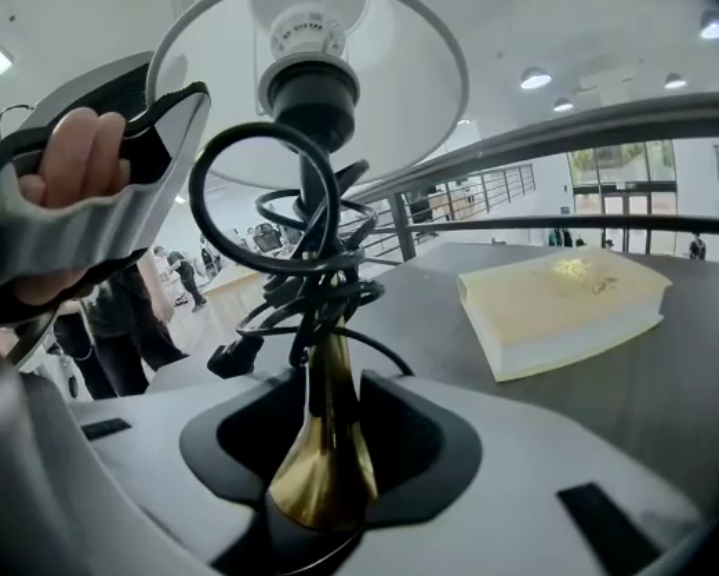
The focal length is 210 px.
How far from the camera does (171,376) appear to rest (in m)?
0.280

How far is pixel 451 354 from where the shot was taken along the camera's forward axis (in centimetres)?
22.1

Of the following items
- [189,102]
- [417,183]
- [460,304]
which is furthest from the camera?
[417,183]

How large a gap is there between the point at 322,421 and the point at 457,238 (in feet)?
11.900

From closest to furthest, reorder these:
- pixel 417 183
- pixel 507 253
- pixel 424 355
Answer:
pixel 424 355
pixel 507 253
pixel 417 183

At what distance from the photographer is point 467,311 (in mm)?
272

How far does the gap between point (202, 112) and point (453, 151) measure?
66.8cm

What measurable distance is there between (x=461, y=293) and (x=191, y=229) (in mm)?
6167

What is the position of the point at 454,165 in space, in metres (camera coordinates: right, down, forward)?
(0.287, -0.349, 0.523)

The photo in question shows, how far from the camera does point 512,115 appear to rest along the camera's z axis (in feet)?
10.637

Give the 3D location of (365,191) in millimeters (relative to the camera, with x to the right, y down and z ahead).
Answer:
(33, -478, 965)

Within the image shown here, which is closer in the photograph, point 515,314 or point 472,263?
point 515,314

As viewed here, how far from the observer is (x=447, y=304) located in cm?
31.1

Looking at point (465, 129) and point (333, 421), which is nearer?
point (333, 421)

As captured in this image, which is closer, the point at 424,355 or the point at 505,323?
the point at 505,323

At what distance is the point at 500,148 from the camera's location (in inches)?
15.77

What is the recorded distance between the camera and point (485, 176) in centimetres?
352.1

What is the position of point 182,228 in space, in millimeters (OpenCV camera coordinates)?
(-4623, -1452, 4202)

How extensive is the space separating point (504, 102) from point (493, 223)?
16.795 feet

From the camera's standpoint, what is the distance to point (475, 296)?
22.6cm

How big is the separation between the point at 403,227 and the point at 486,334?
76.0 centimetres

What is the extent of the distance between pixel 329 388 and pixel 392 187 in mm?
848

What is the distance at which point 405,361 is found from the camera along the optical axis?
0.234 metres
